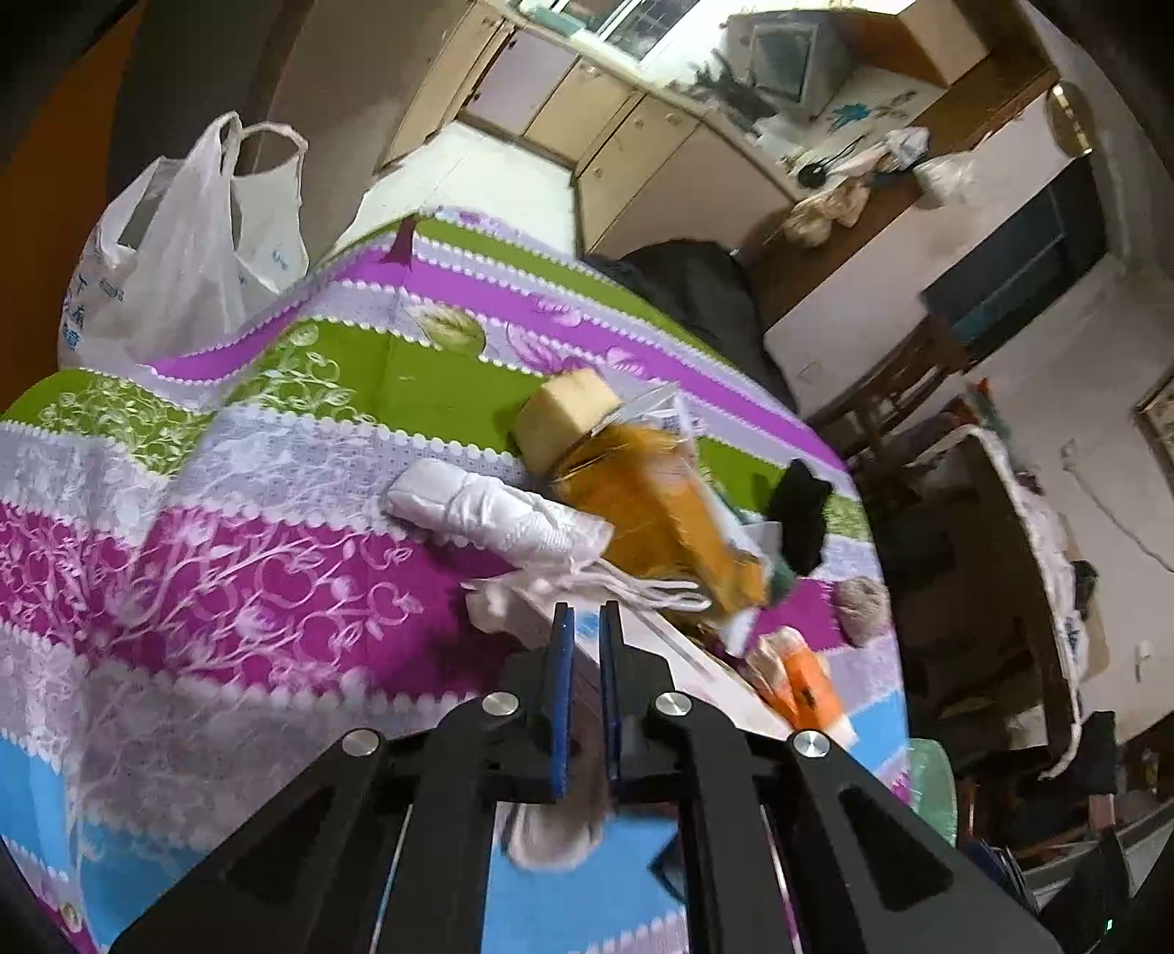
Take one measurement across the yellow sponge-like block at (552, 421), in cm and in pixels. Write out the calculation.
Physical size ≈ 5.5 cm
Opposite edges: (521, 451), (600, 377)
Size in pixels = sqrt((600 - 521)^2 + (451 - 377)^2) = 108 px
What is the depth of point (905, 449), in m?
1.37
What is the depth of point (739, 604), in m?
0.17
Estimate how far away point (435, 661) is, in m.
0.15
